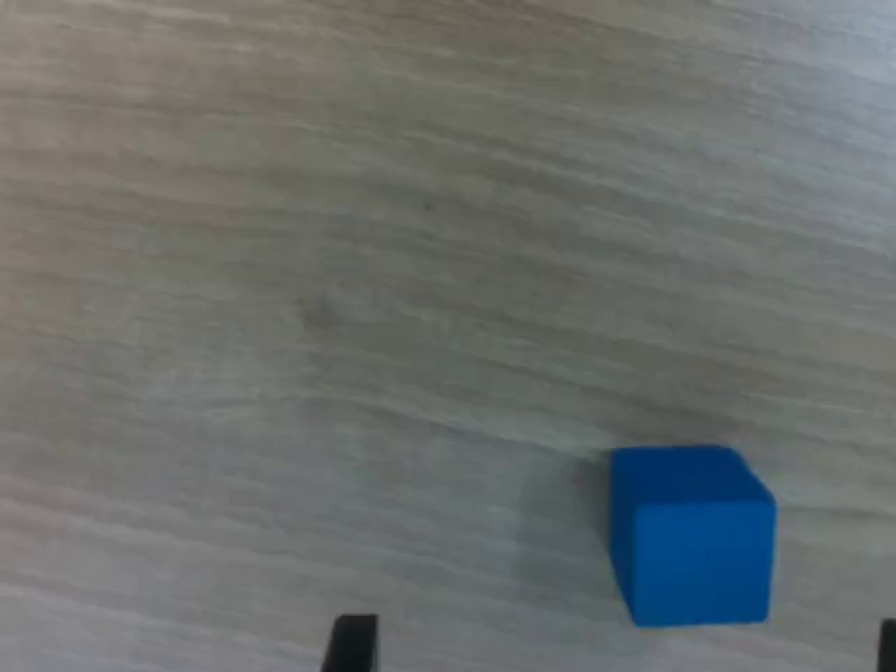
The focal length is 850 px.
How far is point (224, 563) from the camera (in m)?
0.18
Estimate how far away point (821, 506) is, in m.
0.18
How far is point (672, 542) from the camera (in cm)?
15.6
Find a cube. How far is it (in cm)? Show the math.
Pixel: (692, 514)
Edges: (693, 447), (693, 625)
Span in the image = 625 − 447 = 178 px
True span ≈ 3.5 cm
Depth = focal length × true span ÷ span in the image = 850 × 3.5 ÷ 178 = 16.7 cm
